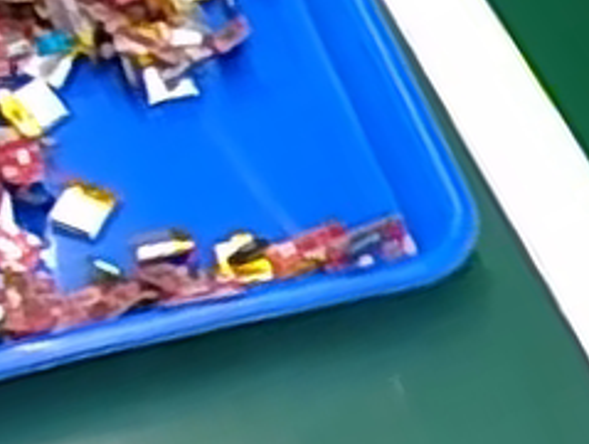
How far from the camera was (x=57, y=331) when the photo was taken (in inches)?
20.48

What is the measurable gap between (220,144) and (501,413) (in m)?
0.15

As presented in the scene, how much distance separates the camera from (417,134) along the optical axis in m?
0.57

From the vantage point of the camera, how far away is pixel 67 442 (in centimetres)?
52.5

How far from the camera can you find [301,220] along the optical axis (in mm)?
563

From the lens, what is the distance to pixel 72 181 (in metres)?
0.57

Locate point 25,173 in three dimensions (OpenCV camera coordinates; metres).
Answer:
(-0.099, -0.018, 0.571)

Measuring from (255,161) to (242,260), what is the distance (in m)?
0.05

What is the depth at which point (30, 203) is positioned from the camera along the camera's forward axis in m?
0.57

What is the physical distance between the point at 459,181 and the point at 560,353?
0.241ft

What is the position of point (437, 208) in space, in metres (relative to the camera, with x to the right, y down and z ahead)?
(0.050, -0.005, 0.552)

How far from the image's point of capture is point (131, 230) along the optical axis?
0.57 meters

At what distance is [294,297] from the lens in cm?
53.3

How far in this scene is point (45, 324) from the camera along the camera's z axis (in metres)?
0.53

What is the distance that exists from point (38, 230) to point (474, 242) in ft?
0.51

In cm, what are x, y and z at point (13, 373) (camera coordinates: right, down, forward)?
(-9.2, 5.0, 51.1)

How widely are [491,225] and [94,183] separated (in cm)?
14.6
